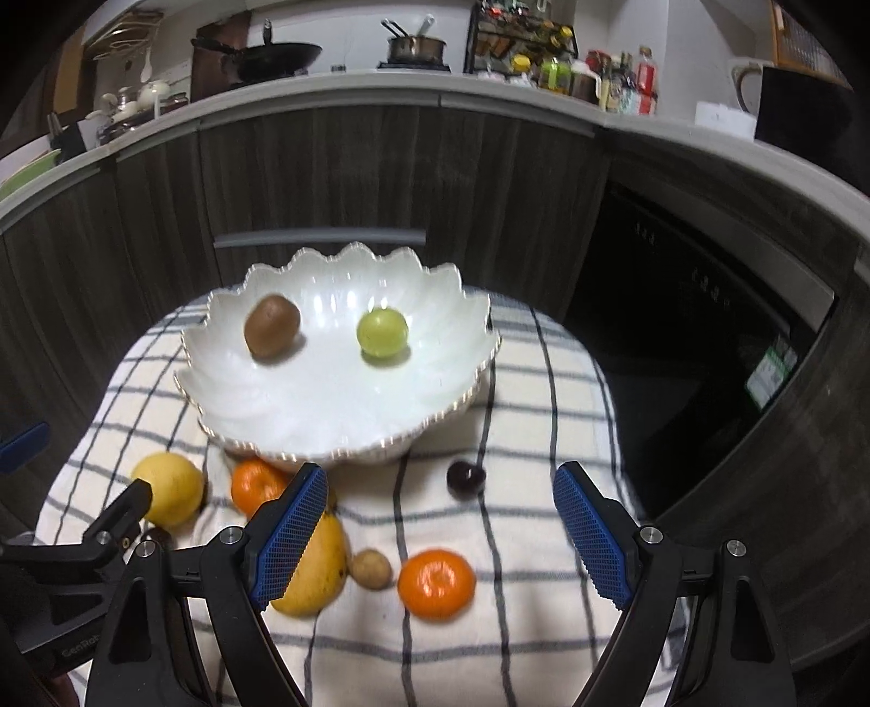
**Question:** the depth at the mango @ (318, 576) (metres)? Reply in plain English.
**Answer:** Looking through the camera, the mango @ (318, 576) is about 0.157 metres away.

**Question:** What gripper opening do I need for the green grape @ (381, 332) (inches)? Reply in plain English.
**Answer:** Side to side, the width of the green grape @ (381, 332) is about 1.9 inches.

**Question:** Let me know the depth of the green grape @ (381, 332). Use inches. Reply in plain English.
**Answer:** The green grape @ (381, 332) sits 12.2 inches from the camera.

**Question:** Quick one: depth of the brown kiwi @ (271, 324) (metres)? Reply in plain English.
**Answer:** The range from the camera to the brown kiwi @ (271, 324) is 0.289 metres.

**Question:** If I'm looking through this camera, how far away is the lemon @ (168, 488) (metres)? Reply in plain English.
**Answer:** The lemon @ (168, 488) has a depth from the camera of 0.161 metres.

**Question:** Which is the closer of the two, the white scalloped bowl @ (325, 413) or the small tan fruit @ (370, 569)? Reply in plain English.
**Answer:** Depth-wise, of the white scalloped bowl @ (325, 413) and the small tan fruit @ (370, 569), the nearer is the small tan fruit.

